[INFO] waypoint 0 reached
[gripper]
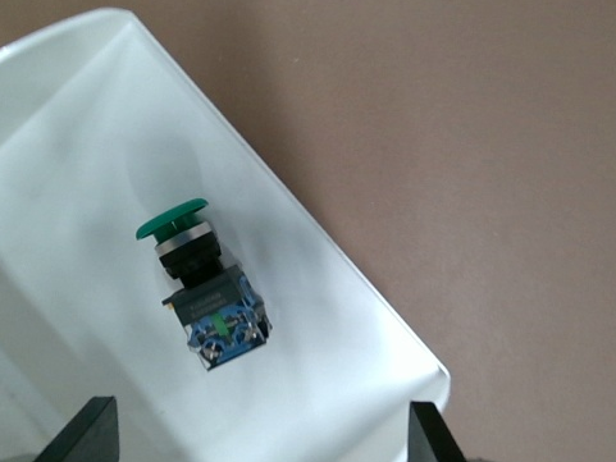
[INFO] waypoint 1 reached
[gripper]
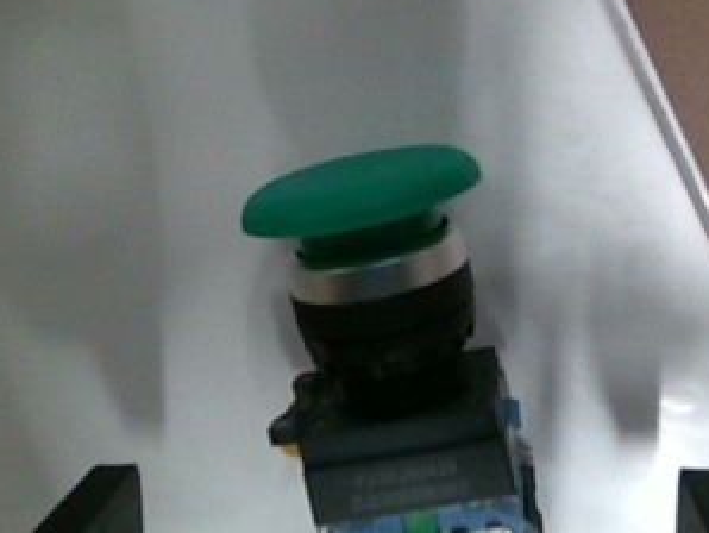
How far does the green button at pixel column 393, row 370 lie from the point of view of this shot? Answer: 146mm
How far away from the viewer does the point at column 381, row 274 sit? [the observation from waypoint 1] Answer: 141mm
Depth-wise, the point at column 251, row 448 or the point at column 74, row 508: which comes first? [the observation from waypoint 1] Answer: the point at column 74, row 508
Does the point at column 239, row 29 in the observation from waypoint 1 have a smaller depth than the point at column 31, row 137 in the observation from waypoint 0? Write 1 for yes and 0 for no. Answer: 1
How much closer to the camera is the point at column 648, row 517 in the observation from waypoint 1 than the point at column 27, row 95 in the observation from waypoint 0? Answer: 81mm
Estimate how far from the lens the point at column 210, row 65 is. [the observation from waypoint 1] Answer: 167mm
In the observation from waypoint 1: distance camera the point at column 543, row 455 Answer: 171mm
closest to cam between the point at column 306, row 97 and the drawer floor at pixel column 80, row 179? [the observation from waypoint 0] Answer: the drawer floor at pixel column 80, row 179
